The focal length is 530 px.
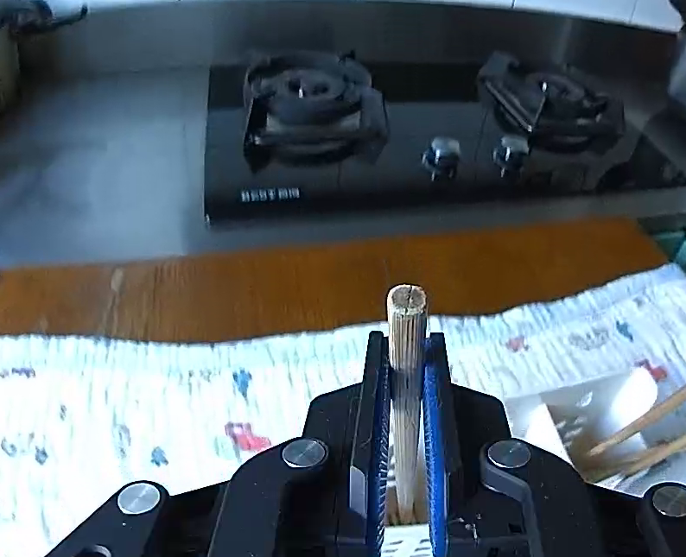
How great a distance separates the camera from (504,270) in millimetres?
552

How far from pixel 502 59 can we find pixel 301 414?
73.1cm

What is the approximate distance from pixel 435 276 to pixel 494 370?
12.7 cm

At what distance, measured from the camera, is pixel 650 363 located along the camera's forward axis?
0.46 meters

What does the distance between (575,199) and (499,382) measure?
0.36 metres

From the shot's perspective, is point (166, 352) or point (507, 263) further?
point (507, 263)

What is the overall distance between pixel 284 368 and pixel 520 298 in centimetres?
24.9

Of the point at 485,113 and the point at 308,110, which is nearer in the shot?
the point at 308,110

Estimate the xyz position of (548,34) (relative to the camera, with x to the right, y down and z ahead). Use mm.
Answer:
(424, -506, 971)

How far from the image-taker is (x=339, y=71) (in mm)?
775

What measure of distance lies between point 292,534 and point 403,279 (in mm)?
471

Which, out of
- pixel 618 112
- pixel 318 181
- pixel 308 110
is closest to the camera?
pixel 318 181

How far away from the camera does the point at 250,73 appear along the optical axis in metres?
0.75

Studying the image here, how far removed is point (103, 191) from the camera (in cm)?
61.9

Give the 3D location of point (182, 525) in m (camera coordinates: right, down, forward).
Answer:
(-0.026, 0.039, 0.075)

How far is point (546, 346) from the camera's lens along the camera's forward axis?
0.47 meters

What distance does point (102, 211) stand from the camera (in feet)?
1.95

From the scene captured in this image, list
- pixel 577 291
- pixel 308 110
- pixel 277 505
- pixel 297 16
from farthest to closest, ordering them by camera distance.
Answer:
pixel 297 16 → pixel 308 110 → pixel 577 291 → pixel 277 505

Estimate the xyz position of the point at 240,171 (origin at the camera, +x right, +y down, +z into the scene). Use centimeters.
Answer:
(-13.2, -13.4, 66.3)

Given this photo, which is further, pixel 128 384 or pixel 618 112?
pixel 618 112

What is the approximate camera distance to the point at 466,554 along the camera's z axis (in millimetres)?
70

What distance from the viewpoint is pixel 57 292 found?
19.22 inches

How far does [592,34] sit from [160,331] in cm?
104.9
